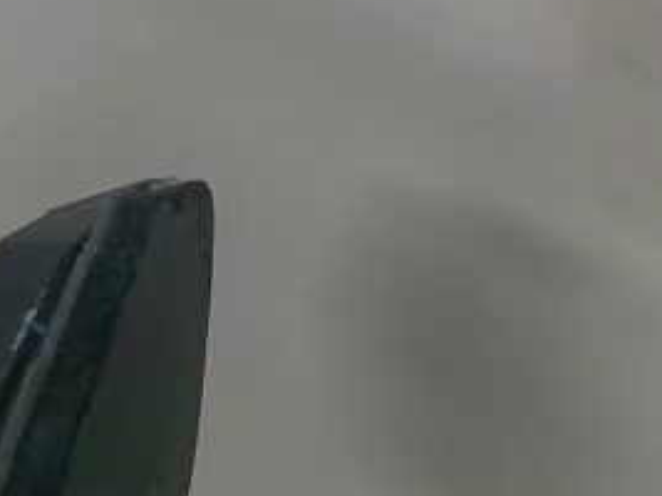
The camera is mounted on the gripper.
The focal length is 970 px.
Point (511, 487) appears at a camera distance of 11.4 centimeters.
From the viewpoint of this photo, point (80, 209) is 8.4 centimeters away.
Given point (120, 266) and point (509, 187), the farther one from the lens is point (509, 187).
